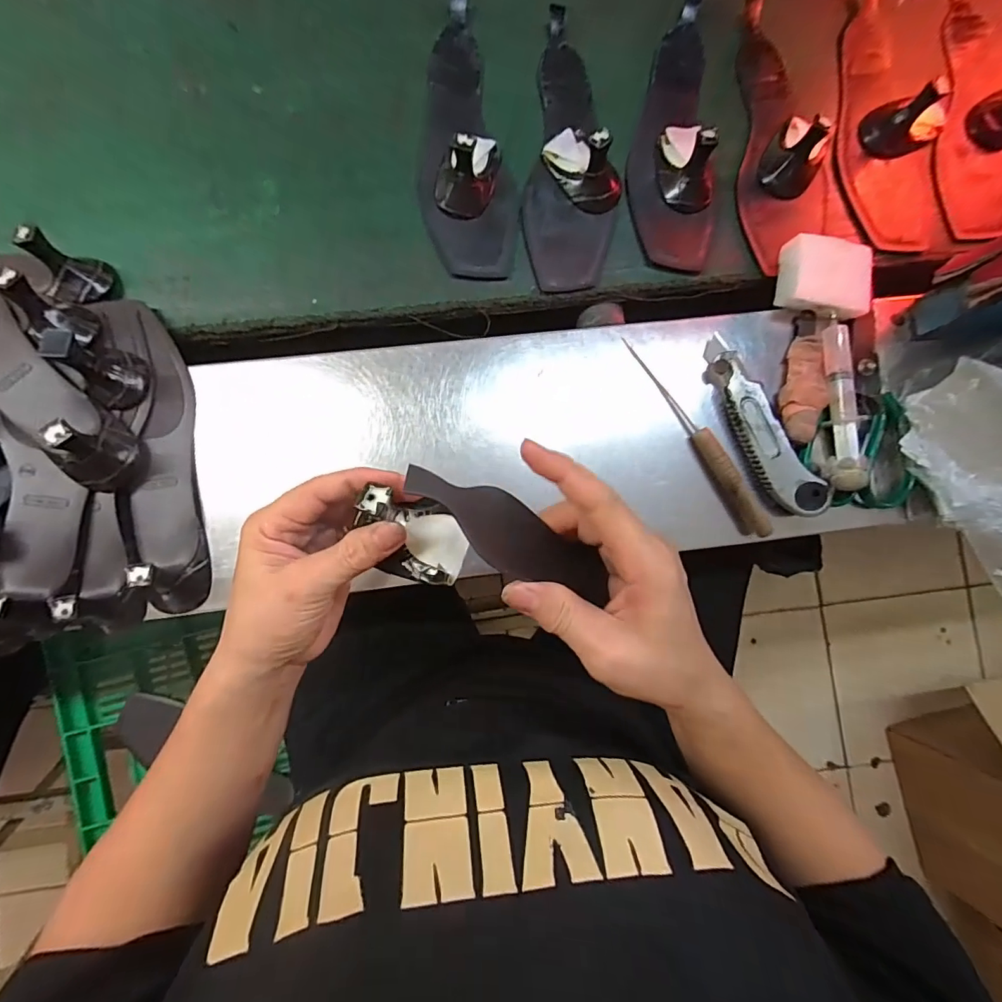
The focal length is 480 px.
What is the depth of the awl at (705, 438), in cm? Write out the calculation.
Opposite edges: (623, 337), (751, 535)
Real size across the line of sight ≈ 19.5 cm
Apparent size = √((751 − 623)² + (535 − 337)²) = 236 px
Depth = focal length × real size ÷ apparent size = 480 × 19.5 ÷ 236 = 39.7 cm
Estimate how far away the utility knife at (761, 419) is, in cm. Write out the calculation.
Opposite edges: (705, 344), (819, 515)
Real size across the line of sight ≈ 16.9 cm
Apparent size = √((819 − 705)² + (515 − 344)²) = 206 px
Depth = focal length × real size ÷ apparent size = 480 × 16.9 ÷ 206 = 39.4 cm
